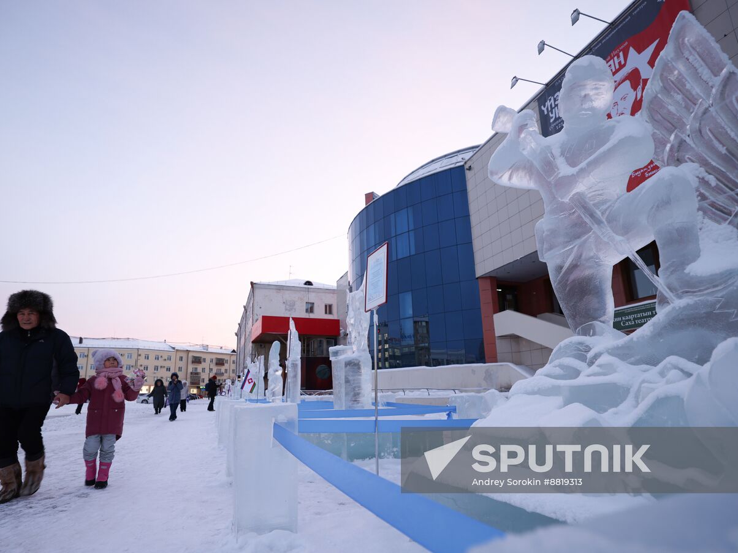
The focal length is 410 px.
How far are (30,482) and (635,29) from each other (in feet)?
56.3

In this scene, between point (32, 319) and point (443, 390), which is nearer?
point (32, 319)

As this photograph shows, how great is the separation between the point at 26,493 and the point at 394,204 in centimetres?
2235

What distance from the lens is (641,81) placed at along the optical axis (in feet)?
39.8

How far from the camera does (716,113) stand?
2376 mm

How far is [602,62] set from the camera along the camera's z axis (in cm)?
297

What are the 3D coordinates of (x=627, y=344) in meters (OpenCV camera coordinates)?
(1.53, 0.40, 2.44)

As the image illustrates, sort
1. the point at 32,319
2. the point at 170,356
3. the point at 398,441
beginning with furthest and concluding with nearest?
the point at 170,356 → the point at 398,441 → the point at 32,319

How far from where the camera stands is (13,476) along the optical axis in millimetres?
3721

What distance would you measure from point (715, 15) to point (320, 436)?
14.1 meters

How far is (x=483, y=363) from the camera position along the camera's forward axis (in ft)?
61.1

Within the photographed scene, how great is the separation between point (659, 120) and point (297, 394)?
9554 millimetres

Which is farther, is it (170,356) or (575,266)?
(170,356)

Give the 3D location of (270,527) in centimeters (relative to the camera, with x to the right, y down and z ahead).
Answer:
(-66, 168, 277)

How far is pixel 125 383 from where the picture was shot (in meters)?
4.75

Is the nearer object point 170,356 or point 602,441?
point 602,441

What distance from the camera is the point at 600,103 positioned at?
9.87 ft

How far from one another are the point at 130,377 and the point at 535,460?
4.96 meters

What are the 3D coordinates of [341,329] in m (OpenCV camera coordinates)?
(-2.18, 4.17, 32.79)

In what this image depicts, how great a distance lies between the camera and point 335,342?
114 feet

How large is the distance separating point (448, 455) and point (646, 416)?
3.13 ft

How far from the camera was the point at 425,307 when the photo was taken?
21849 millimetres

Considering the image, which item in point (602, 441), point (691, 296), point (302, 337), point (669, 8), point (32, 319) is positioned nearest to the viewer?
point (602, 441)
